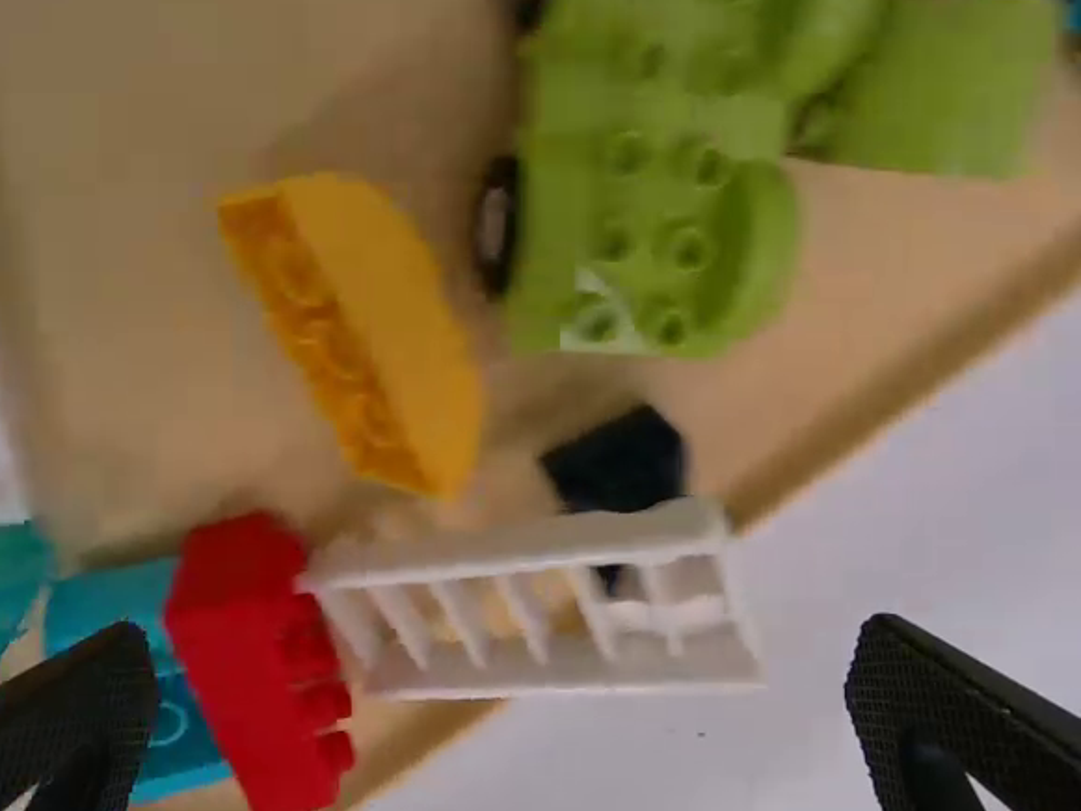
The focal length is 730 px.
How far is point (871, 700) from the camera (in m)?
0.08
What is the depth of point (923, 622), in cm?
24.7
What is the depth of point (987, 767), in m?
0.06
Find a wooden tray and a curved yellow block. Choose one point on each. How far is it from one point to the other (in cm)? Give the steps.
Wooden tray: pixel (133, 84), depth ≈ 13.9 cm
Curved yellow block: pixel (343, 274), depth ≈ 13.6 cm
Difference in the image plane ≈ 5.6 cm
Depth difference = 13.9 - 13.6 = 0.3 cm
Total distance = sqrt(difference in the image plane^2 + depth difference^2) = sqrt(5.6^2 + 0.3^2) = 5.6 cm
